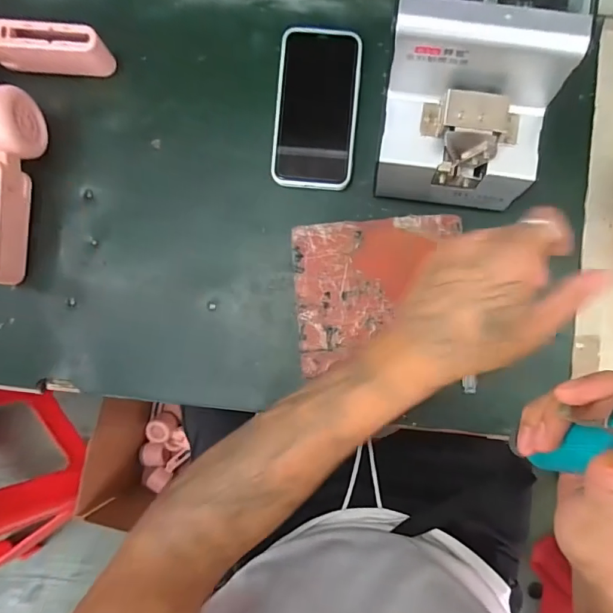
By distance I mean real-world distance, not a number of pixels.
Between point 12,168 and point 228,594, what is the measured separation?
44.3 centimetres

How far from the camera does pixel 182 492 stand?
0.317m

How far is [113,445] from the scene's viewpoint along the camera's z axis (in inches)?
38.76

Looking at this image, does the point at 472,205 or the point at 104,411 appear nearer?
the point at 472,205

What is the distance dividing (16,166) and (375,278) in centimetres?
34.0

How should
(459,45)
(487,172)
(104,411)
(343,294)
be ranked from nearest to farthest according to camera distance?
(459,45) → (487,172) → (343,294) → (104,411)

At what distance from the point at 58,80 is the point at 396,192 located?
1.091 ft

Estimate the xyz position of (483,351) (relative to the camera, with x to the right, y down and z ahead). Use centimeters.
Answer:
(11.8, 3.1, 28.4)

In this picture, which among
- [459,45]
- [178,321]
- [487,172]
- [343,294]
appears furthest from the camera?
[178,321]

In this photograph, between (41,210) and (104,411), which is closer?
(41,210)

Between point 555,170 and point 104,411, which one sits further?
point 104,411

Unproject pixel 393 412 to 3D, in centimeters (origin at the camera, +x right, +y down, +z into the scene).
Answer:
(6.1, 7.4, 29.9)

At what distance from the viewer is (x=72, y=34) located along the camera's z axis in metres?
0.430

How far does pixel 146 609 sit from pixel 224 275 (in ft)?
0.896

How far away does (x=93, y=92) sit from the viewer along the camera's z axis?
468 millimetres

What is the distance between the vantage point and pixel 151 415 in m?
1.107

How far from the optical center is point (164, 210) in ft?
1.501

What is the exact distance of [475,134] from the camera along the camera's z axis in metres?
0.329

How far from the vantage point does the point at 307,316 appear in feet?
1.270

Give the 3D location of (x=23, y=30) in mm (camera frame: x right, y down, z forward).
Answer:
(-239, -234, 435)

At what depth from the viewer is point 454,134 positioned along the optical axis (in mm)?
331

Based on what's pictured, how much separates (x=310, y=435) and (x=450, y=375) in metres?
0.103

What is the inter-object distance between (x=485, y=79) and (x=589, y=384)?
0.239m
